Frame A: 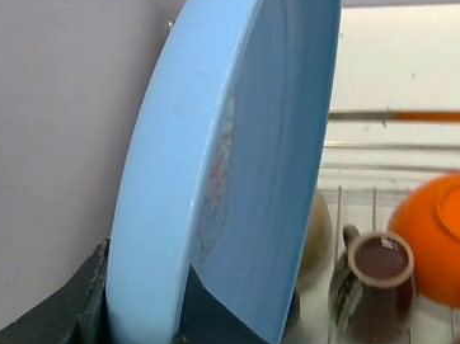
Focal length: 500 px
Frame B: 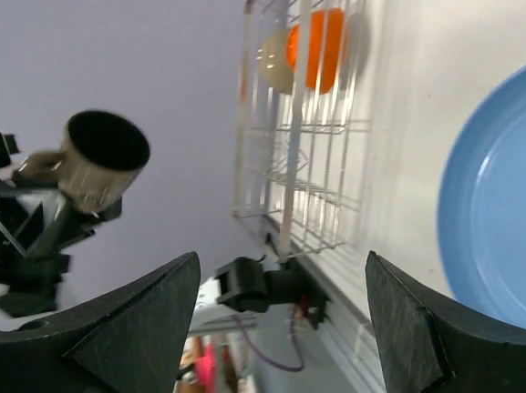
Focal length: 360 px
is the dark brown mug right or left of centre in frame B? left
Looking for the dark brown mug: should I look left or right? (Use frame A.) right
